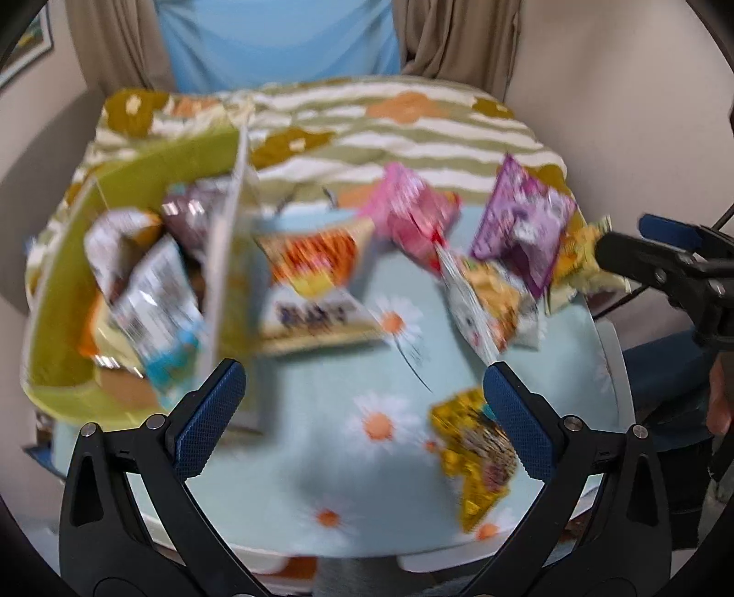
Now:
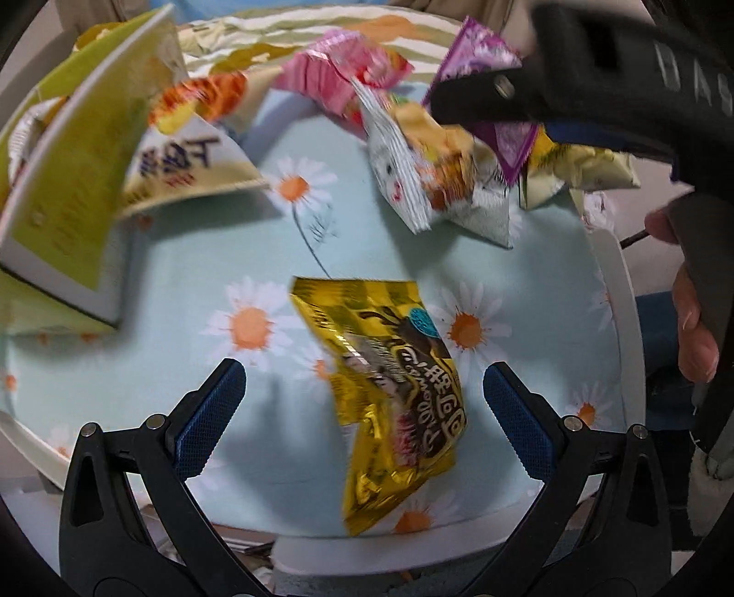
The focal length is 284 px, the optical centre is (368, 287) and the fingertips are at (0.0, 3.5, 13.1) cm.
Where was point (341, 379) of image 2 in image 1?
[448, 452]
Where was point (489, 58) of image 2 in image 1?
[526, 206]
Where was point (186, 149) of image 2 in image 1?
[329, 313]
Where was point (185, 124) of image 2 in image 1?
[325, 292]
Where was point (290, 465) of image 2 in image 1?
[413, 506]
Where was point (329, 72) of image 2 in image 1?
[411, 228]
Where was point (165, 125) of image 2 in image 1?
[303, 288]
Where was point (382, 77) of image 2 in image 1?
[447, 225]
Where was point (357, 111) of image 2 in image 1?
[435, 262]
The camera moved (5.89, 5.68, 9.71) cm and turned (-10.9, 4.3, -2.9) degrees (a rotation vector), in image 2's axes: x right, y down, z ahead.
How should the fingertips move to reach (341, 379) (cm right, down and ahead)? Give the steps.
In image 1: (448, 452)
Lens distortion: too large to triangulate
Depth by eye ≈ 13.4 cm
Right of the camera ≈ -1.3 cm
Down from the camera ≈ 4.5 cm
From the fingertips = (right, down, depth) − fingertips = (-1.3, 4.5, 13.4) − (0.0, 3.5, 13.1) = (-1.3, 1.0, 0.3) cm
If I closed now, would that point be between the fingertips? maybe
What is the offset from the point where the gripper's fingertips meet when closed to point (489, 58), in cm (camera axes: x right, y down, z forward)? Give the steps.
In image 1: (526, 206)
Lens distortion: too large to triangulate
Depth by eye ≈ 16.4 cm
Right of the camera ≈ 10.3 cm
Down from the camera ≈ -19.4 cm
From the fingertips = (right, down, depth) − fingertips = (10.3, -19.4, 16.4) − (0.0, 3.5, 13.1) = (10.3, -22.9, 3.3) cm
If I closed now, would that point be between the fingertips? no
